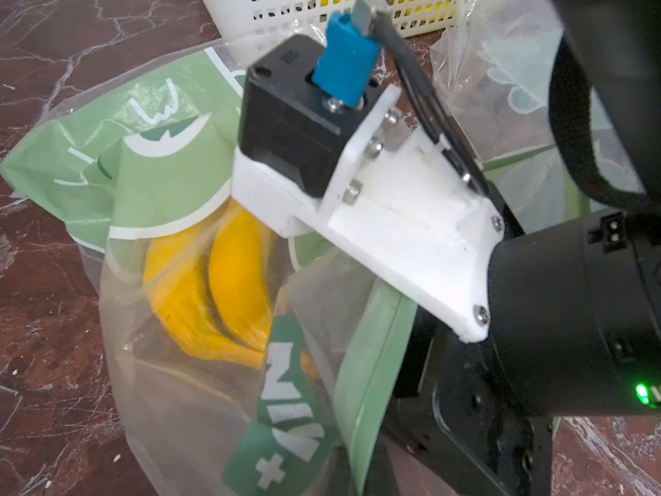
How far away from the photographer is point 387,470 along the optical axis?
82mm

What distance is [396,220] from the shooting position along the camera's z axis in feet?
0.361

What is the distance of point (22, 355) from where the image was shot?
0.733 feet

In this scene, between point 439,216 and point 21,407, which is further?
point 21,407

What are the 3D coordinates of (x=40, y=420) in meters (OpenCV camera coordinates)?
(-0.148, 0.083, 0.207)

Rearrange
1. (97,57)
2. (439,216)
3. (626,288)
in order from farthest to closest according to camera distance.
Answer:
(97,57) → (439,216) → (626,288)

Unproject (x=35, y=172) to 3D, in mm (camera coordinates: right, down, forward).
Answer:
(-169, -41, 231)

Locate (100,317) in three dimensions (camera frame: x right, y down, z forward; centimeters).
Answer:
(-12.6, 3.6, 21.9)

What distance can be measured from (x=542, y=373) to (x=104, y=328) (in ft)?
0.712

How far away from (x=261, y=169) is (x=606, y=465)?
223mm

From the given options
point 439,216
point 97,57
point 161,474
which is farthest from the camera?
point 97,57

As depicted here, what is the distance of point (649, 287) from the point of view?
0.272 feet

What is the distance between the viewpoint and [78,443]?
0.659ft

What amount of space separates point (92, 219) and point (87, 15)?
26.5cm

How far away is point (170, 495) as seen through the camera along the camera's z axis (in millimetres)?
187

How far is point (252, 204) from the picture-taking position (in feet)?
0.400

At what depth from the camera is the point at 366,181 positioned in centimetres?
11.2

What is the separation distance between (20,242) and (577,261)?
1.023ft

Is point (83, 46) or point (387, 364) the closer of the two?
point (387, 364)

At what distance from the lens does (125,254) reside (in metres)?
0.205

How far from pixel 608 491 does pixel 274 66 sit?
240 millimetres

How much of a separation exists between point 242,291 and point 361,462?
0.436 feet

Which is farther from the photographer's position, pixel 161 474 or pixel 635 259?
pixel 161 474
